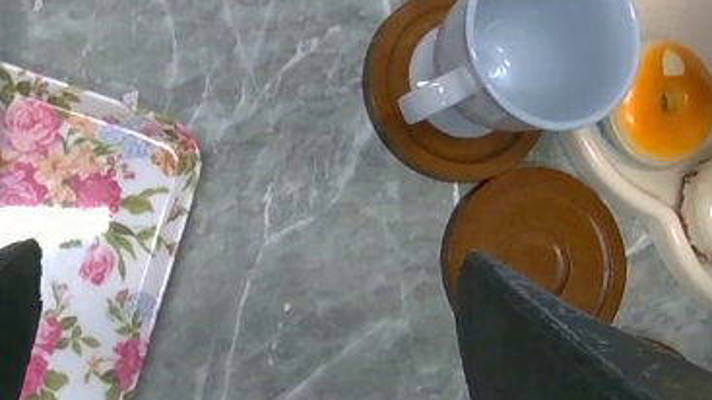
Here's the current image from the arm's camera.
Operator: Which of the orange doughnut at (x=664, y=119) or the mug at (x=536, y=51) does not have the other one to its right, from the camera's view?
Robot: the orange doughnut
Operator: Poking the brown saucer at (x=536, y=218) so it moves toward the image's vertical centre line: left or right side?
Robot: right
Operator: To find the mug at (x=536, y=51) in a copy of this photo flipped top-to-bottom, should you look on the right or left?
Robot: right
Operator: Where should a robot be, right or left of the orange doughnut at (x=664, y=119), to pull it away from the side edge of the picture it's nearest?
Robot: left
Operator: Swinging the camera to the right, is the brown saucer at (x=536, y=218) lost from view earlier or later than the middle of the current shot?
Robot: later
